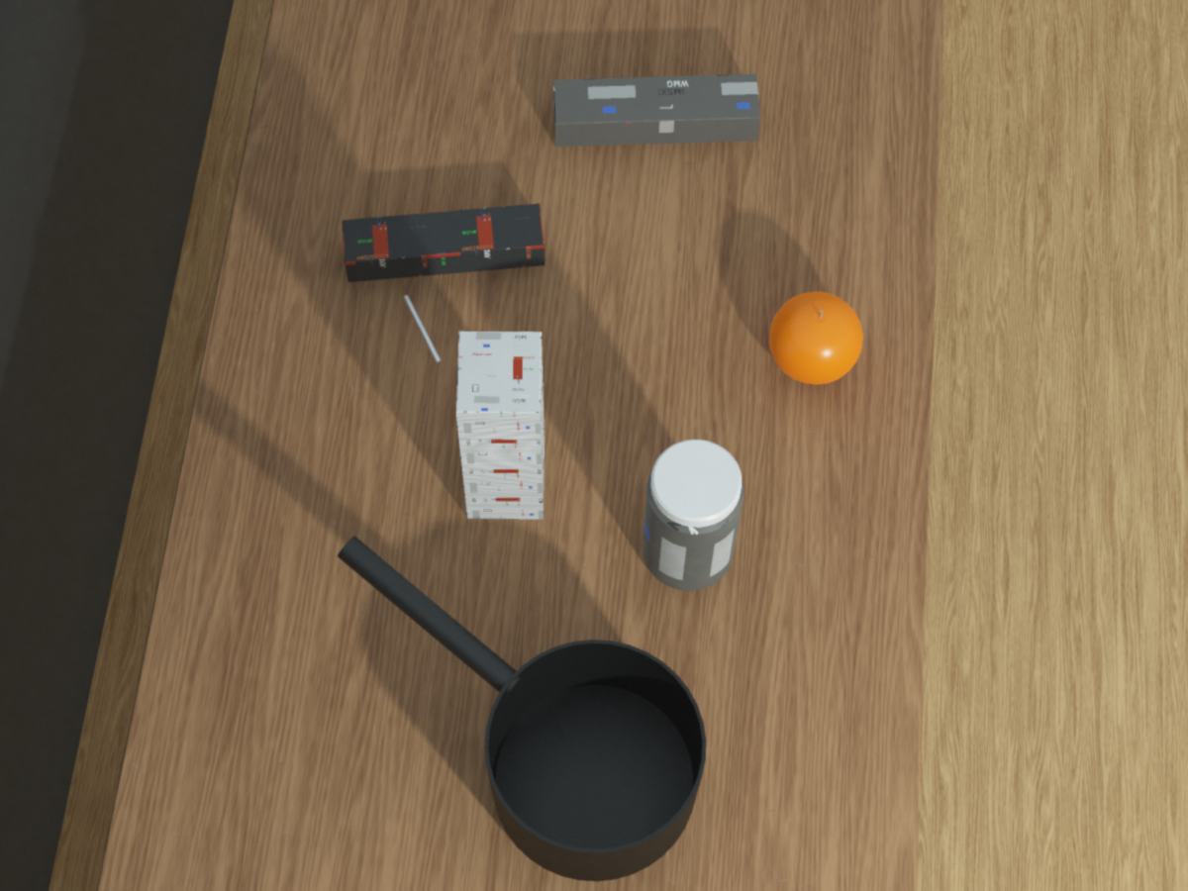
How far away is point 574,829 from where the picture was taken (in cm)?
171.1

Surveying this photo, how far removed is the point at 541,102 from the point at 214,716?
65.6 cm

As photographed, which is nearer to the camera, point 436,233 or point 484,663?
point 484,663

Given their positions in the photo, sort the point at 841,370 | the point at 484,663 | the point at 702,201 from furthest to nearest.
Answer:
1. the point at 702,201
2. the point at 841,370
3. the point at 484,663

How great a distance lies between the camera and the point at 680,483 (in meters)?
1.687

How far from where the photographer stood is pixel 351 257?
1.901 meters

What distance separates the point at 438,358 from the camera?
1892 mm

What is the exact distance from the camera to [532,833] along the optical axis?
63.64 inches

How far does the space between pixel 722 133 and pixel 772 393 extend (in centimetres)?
26.5

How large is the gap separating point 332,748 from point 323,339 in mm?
378

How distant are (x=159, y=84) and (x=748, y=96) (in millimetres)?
879

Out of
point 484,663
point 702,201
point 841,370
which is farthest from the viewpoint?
point 702,201

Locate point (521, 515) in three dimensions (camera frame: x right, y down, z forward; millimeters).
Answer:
(-62, 59, 1824)

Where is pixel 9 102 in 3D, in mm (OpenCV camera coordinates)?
(-543, -318, 1998)

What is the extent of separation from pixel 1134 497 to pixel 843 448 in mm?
858

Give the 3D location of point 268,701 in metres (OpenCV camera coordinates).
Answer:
(-0.266, 0.209, 1.759)

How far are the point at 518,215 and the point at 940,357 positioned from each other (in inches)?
35.94

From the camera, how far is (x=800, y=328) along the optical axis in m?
1.834

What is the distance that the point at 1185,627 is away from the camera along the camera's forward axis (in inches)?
99.53

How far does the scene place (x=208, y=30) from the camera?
2.774 metres

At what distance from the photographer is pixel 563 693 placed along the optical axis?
1760mm

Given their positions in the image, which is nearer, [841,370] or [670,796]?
[670,796]
